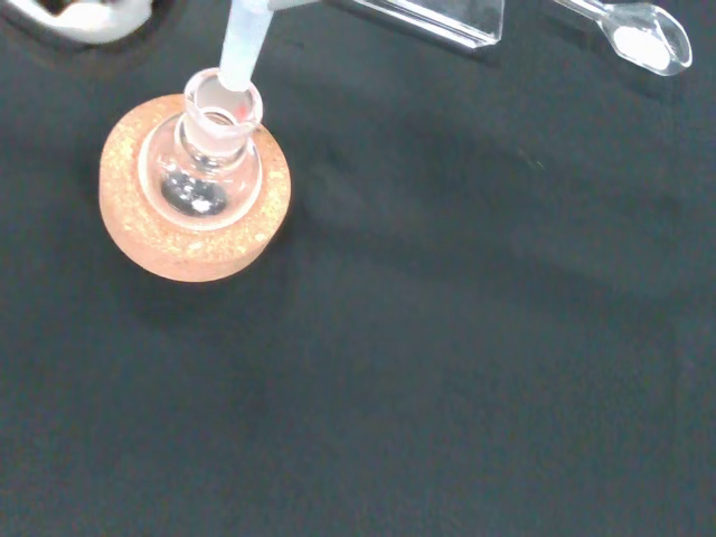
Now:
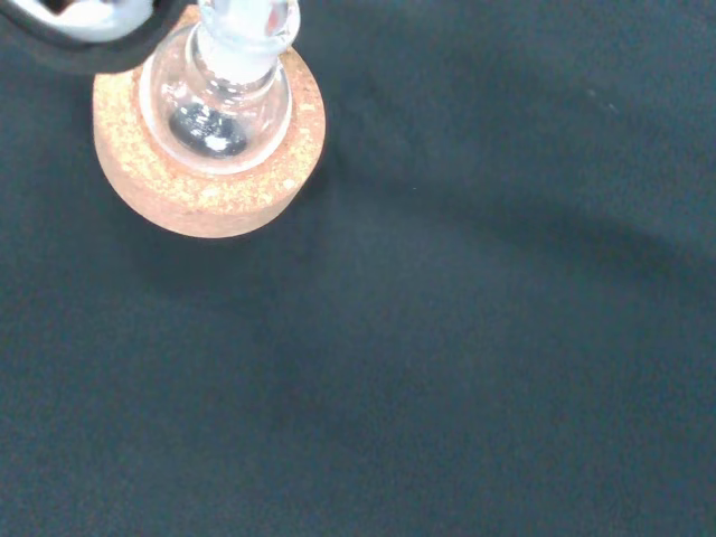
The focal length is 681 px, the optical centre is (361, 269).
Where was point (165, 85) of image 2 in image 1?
[158, 161]
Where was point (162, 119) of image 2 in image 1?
[156, 187]
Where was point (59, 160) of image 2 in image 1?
[70, 219]
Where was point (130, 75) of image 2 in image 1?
[130, 152]
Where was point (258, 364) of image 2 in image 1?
[235, 386]
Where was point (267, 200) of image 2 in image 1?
[242, 251]
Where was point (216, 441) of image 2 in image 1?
[199, 451]
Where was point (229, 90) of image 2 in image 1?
[210, 163]
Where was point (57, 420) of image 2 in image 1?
[68, 434]
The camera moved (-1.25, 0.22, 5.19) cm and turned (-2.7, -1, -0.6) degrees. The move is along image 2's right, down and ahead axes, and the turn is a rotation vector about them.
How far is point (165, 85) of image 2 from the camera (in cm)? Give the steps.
Match in image 1: (158, 161)
Lens distortion: small
Corrected for the turn = (158, 161) rotated by (2.7, 1, 0.6) degrees = (170, 126)
Parallax in y = 126 - 85 = 41 px
Pixels from centre = 126 - 269 = -143 px
Depth = (focal length * move down - pixels from centre * move ahead) / parallax = (681 * 0.22 - (-143) * 5.19) / 41 = (149.82 - (-742.17)) / 41 = 891.99 / 41 = 21.8 cm
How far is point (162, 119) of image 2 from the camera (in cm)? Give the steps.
Match in image 1: (156, 187)
Lens distortion: small
Corrected for the turn = (156, 187) rotated by (2.7, 1, 0.6) degrees = (169, 153)
Parallax in y = 153 - 119 = 34 px
Pixels from centre = 153 - 269 = -116 px
Depth = (focal length * move down - pixels from centre * move ahead) / parallax = (681 * 0.22 - (-116) * 5.19) / 34 = (149.82 - (-602.04)) / 34 = 751.86 / 34 = 22.1 cm
